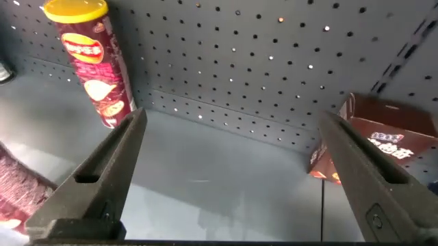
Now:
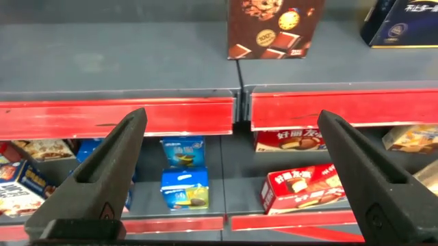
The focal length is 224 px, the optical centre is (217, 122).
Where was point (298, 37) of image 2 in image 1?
out of view
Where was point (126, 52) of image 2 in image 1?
out of view
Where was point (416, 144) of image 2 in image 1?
out of view
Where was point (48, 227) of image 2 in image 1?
on the gripper
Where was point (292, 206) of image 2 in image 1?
out of view
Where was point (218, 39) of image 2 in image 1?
out of view
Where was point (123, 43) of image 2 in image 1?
out of view
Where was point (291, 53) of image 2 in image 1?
out of view
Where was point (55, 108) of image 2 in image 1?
out of view
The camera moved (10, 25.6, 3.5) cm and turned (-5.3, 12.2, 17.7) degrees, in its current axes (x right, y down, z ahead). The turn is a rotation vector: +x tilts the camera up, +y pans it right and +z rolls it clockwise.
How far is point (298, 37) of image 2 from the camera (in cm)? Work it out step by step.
Same point in image 1: out of view, so can't triangulate
Estimated depth ≈ 23.6 cm
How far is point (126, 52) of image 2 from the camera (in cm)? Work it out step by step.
Same point in image 1: out of view, so can't triangulate
Estimated depth ≈ 26.5 cm
